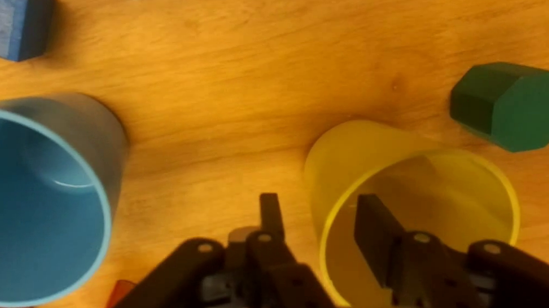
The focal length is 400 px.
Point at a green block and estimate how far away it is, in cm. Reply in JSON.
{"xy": [530, 110], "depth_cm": 18.5}
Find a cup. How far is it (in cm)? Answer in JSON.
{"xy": [349, 148], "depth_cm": 17.8}
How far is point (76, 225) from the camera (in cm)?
19.4
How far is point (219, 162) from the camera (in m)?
0.229
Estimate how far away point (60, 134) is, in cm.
13.4
